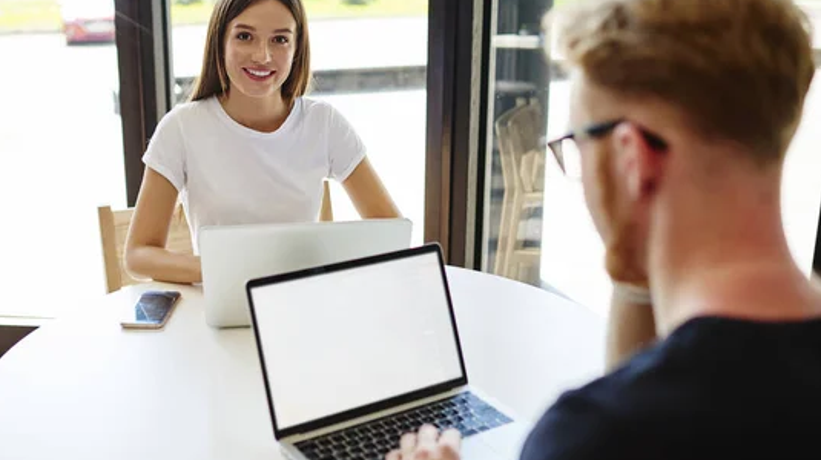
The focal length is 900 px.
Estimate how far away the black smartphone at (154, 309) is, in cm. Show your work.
Opposite edges: (121, 326), (180, 293)
True size across the line of sight ≈ 13.4 cm
Size in the image = √((180 - 121)² + (326 - 293)²) = 68 px
Depth = focal length · true size / size in the image = 900 · 13.4 / 68 = 177.4 cm
